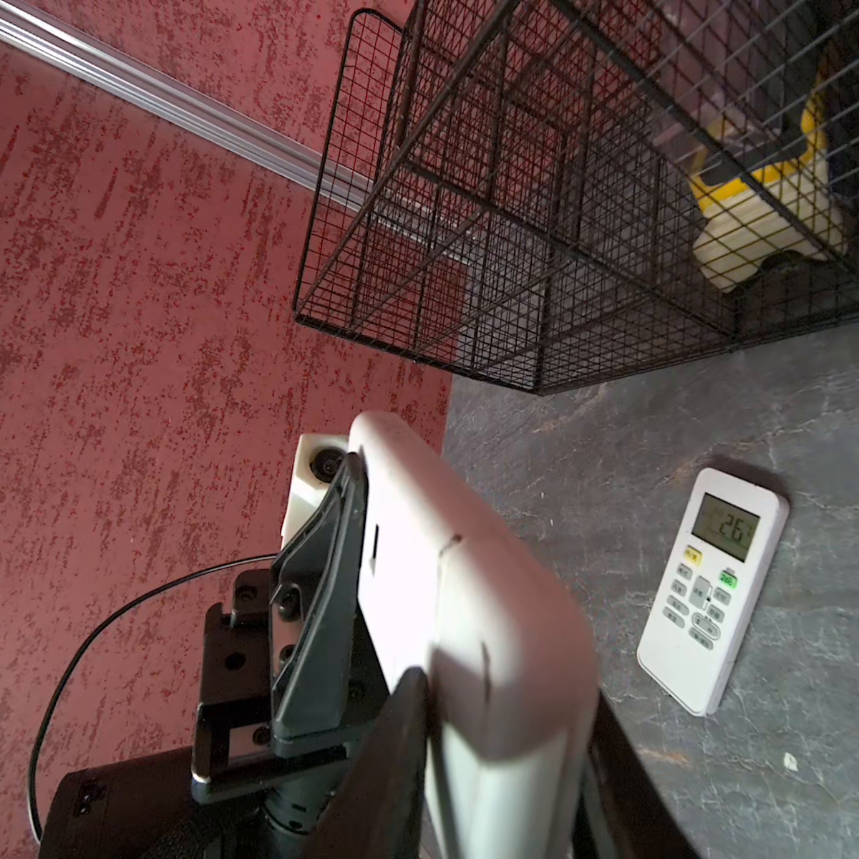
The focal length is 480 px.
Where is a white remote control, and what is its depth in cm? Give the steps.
Location: (736, 514)
Opposite edges: (671, 694), (747, 482)
Span in the image = √((747 - 671)² + (694 - 482)²) = 225 px
True span ≈ 12.9 cm
Depth = focal length × true span / span in the image = 480 × 12.9 / 225 = 27.5 cm
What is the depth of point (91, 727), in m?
0.50
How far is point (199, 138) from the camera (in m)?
0.61
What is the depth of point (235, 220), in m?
0.62
